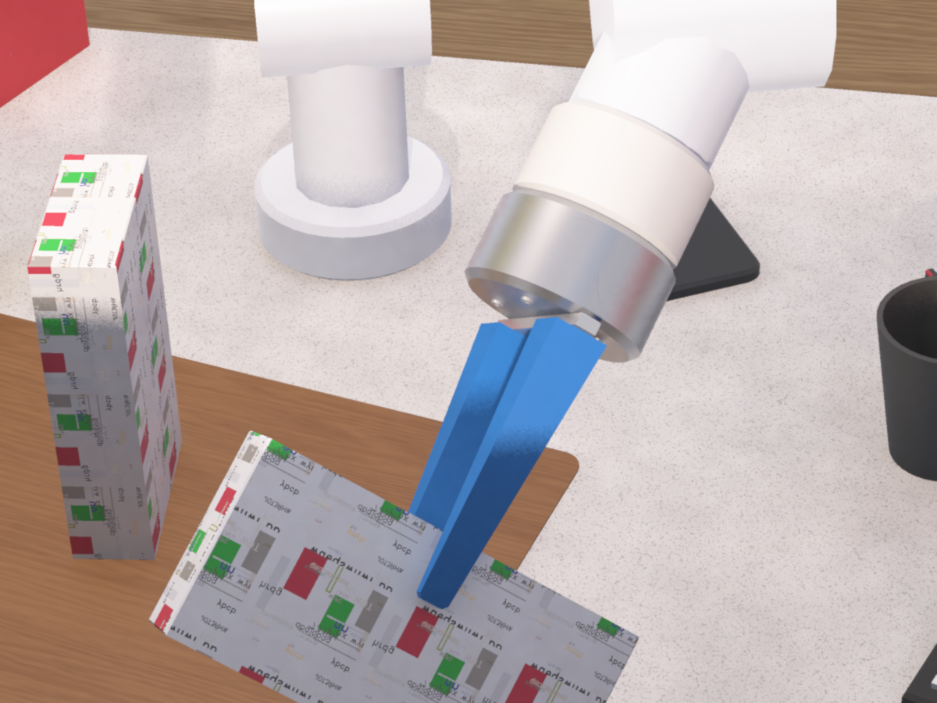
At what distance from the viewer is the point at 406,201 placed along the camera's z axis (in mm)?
1449

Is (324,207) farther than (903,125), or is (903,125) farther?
(903,125)

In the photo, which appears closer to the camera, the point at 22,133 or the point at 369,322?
the point at 369,322

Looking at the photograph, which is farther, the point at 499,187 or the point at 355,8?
the point at 499,187

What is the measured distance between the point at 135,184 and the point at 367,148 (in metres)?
0.23

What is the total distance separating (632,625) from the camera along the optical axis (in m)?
1.23

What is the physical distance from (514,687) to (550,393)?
117 millimetres

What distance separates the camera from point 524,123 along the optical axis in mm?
1574

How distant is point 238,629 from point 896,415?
41.0 centimetres

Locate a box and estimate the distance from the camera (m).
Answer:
(352, 607), 1.025 m

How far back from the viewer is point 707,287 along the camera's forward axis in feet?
4.69

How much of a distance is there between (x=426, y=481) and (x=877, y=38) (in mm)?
2504

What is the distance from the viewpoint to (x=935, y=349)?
132.0 cm

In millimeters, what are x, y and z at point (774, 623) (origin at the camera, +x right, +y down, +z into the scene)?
(139, 124, 1225)

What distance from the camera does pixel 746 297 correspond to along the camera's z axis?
4.688 feet

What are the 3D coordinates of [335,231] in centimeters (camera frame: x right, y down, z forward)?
(-7.1, -6.4, 143.1)

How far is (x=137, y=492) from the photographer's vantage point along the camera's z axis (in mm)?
1246

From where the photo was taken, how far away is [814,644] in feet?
3.98
